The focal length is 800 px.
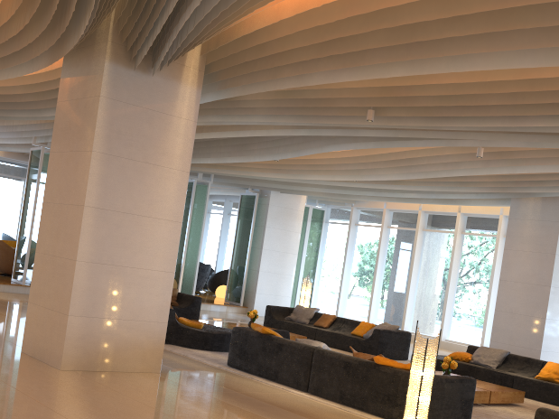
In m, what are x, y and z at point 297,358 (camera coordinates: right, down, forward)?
(0.22, 1.88, 10.00)

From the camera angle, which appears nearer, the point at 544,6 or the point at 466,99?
the point at 544,6

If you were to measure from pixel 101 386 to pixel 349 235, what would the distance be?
15.3 m

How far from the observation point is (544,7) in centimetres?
617

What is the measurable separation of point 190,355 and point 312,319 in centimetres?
610

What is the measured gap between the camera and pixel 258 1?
743 centimetres

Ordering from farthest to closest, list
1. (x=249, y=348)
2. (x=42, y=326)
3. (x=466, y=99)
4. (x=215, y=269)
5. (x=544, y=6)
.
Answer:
(x=215, y=269) → (x=249, y=348) → (x=42, y=326) → (x=466, y=99) → (x=544, y=6)

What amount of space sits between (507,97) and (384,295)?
13.8m

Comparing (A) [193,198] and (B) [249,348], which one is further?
(A) [193,198]

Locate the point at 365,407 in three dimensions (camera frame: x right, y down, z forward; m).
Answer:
(0.96, 2.25, 8.90)

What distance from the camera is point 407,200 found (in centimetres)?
1961

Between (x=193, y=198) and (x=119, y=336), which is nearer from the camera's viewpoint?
(x=119, y=336)

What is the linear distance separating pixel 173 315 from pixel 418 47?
7066 millimetres

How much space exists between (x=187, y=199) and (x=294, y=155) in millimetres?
7555

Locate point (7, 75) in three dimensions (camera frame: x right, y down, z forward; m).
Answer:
(-3.67, -1.80, 11.65)

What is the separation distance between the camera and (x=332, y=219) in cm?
2444

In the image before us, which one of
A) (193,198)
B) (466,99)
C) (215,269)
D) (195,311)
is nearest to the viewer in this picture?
(466,99)

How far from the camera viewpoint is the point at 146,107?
9.79 metres

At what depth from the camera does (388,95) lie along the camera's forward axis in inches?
385

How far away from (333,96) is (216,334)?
4.50 meters

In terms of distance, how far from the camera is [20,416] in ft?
22.1

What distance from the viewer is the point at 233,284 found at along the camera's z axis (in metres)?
23.1

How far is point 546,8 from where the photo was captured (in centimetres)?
615
